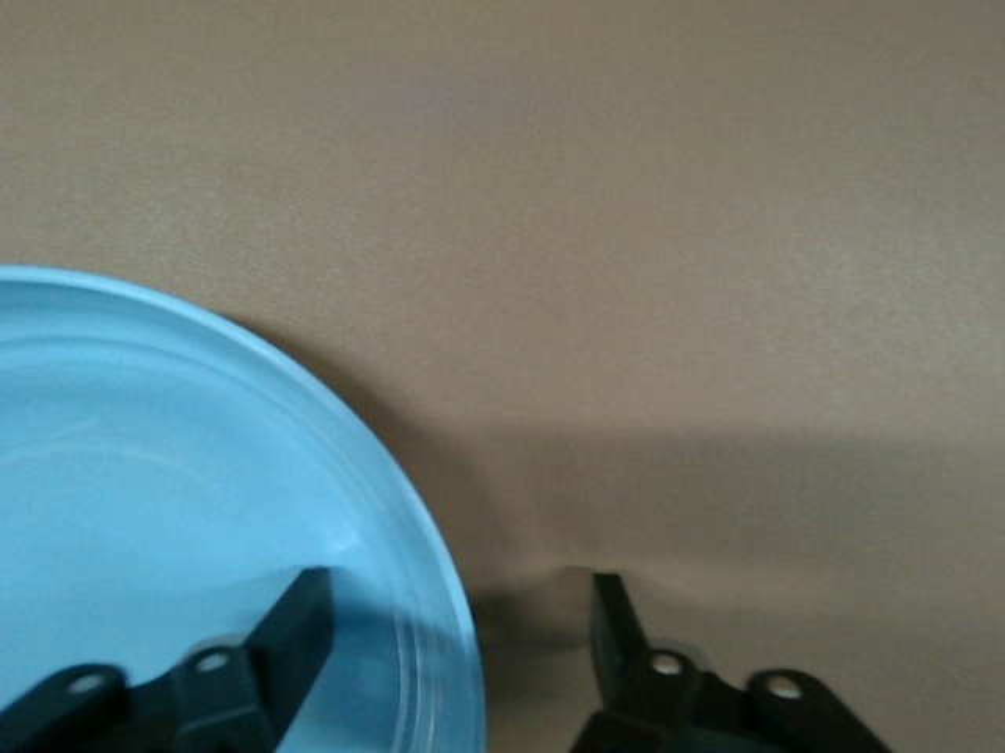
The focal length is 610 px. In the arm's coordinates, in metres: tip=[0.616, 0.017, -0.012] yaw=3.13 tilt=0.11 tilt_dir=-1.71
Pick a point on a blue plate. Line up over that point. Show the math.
Blue plate: at (173, 518)
Going straight down, the gripper lands at: (466, 599)
Offset right in the picture ≈ -0.069 m
Offset up in the picture ≈ 0.027 m
Picture right, in the arm's axes = (cos(yaw), sin(yaw)) = (cos(3.13), sin(3.13)) = (-1.000, 0.012)
Picture up, in the arm's axes = (-sin(yaw), cos(yaw)) = (-0.012, -1.000)
Move = offset right × picture right + offset up × picture up = -0.069 × (-1.000, 0.012) + 0.027 × (-0.012, -1.000) = (0.069, -0.028) m
New position = tip + move = (0.616, 0.017) + (0.069, -0.028) = (0.685, -0.011) m
Distance to move = √(0.069² + (-0.028)²) = 0.074 m
Lined up before the move (within 0.02 m)? 0.074 ≥ 0.02, so no
